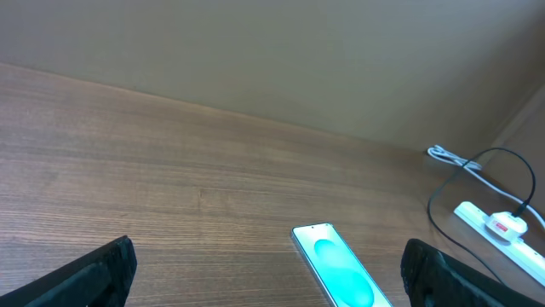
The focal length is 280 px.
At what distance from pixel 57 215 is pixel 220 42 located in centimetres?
40.7

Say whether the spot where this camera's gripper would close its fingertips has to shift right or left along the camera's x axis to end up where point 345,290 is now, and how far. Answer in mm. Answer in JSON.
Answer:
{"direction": "right", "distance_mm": 82}

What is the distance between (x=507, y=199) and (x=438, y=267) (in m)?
0.925

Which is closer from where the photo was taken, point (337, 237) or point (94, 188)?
point (94, 188)

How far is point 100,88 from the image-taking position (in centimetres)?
52.0

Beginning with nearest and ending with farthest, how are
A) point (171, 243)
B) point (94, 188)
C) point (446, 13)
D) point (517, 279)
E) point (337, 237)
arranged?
point (171, 243), point (94, 188), point (337, 237), point (517, 279), point (446, 13)

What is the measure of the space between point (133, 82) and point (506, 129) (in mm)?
1082

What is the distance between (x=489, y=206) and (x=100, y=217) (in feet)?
2.675

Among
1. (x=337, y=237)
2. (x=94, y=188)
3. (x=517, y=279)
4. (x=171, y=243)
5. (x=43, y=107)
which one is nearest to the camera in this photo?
(x=171, y=243)

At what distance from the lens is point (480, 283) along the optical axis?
0.064 m

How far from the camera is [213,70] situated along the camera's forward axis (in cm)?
57.1

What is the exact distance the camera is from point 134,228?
0.291 metres

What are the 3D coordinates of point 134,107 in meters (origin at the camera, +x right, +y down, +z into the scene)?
(-0.251, -0.085, 0.502)

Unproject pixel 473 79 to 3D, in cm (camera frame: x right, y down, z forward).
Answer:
(54.9, -20.4, 74.8)

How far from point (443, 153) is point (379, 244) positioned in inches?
23.81

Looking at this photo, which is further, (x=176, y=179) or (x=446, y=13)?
(x=446, y=13)

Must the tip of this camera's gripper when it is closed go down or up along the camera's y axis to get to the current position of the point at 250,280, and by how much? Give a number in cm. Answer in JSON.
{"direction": "down", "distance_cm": 9.7}

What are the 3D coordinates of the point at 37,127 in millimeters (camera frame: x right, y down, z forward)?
(-320, -36, 371)

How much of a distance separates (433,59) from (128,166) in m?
0.719

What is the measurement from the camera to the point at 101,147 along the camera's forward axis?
1.248 ft

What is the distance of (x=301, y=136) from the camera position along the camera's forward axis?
648 mm

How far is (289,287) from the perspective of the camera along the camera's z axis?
0.964 feet

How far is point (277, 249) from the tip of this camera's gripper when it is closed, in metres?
0.251

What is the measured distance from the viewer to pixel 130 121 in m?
0.460

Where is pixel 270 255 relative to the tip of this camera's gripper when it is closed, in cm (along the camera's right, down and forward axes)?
(-0.2, 8.4, 22.7)

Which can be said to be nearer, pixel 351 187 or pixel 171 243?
pixel 171 243

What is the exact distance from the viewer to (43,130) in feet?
1.214
